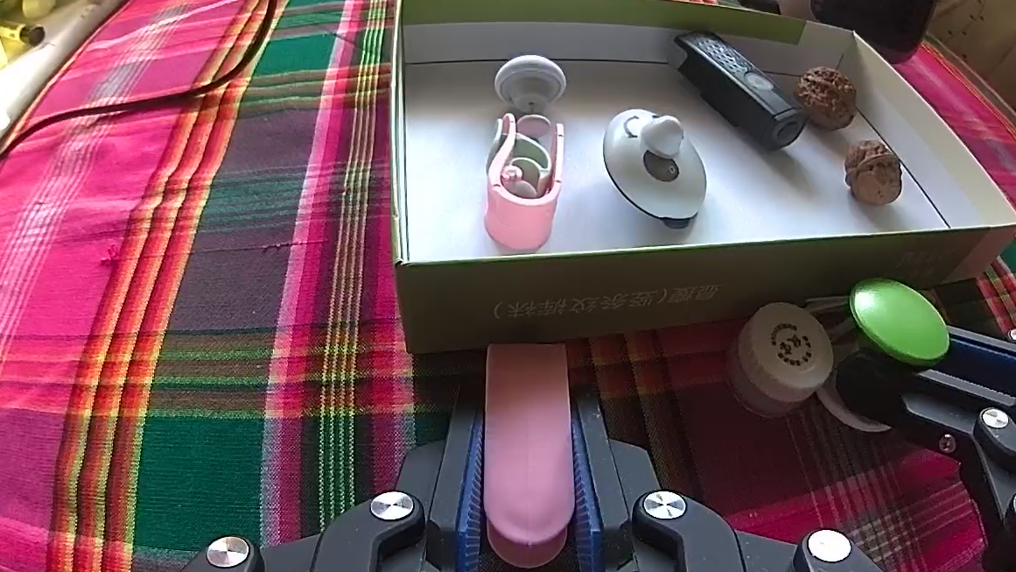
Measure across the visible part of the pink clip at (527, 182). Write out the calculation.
Physical size ≈ 2.1 cm
Endpoints: (487, 180), (559, 185)
Size in the image = √((559 − 487)² + (185 − 180)²) = 72 px
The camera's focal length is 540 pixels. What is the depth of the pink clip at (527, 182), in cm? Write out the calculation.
Distance from the camera = focal length × physical size / size in the image = 540 × 2.1 / 72 = 15.8 cm
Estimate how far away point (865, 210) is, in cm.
19.1
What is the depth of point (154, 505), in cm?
10.1
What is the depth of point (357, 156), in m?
0.185
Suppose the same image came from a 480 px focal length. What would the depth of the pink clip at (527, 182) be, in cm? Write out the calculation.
Distance from the camera = focal length × physical size / size in the image = 480 × 2.1 / 72 = 14.0 cm
